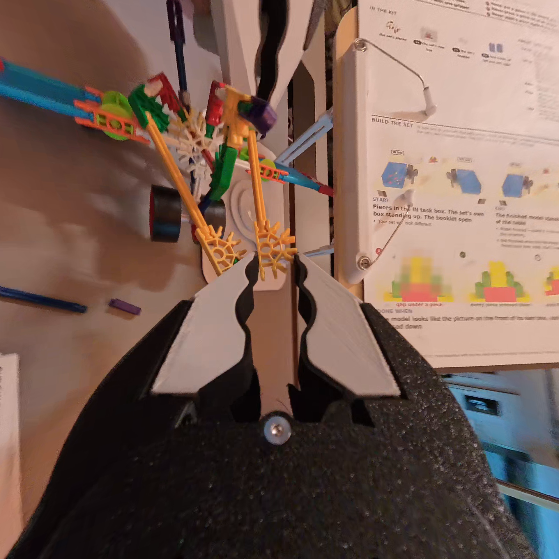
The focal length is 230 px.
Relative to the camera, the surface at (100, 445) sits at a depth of five centimetres.
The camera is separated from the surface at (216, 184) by fourteen centimetres.
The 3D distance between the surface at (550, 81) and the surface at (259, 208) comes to thirty-eight centimetres.
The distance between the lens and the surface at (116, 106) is thirteen centimetres.
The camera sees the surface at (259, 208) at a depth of fourteen centimetres.
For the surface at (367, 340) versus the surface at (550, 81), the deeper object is the surface at (550, 81).
